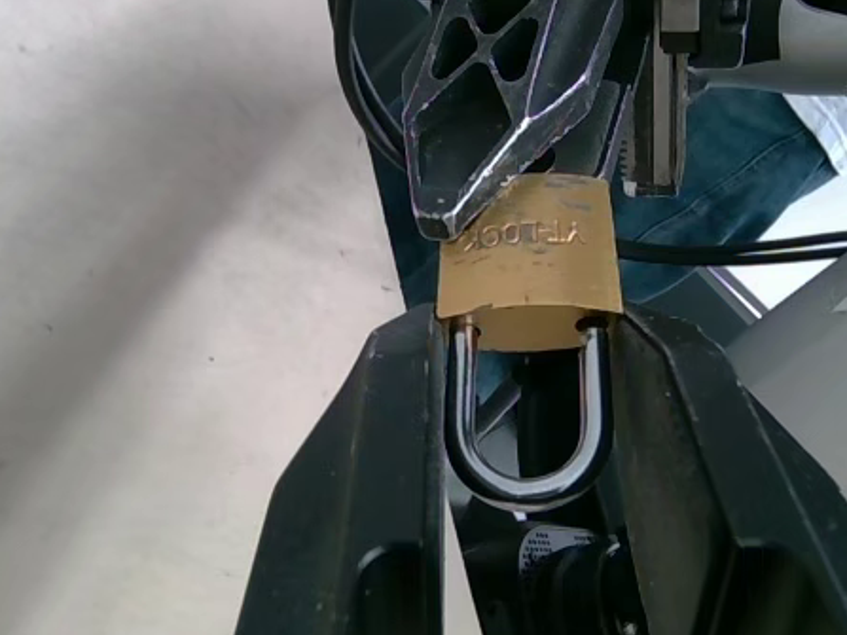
grip width for the small brass padlock (inches): 0.9
the small brass padlock camera distance (inches): 3.7
